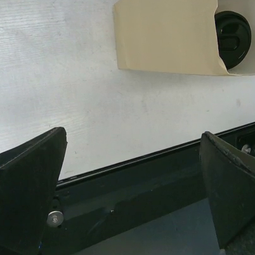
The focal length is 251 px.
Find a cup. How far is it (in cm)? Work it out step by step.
Position in the image: (233, 37)
Edges: (231, 11), (237, 64)
Apparent size = √((237 − 231)² + (64 − 11)²) = 53 px
Physical size ≈ 8.1 cm
Distance = focal length × physical size ÷ apparent size = 251 × 8.1 ÷ 53 = 38.4 cm
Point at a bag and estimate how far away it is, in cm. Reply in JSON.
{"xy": [170, 21], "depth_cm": 25.7}
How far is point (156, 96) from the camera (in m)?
0.48
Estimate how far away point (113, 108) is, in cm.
45.3
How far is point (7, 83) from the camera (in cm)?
37.8
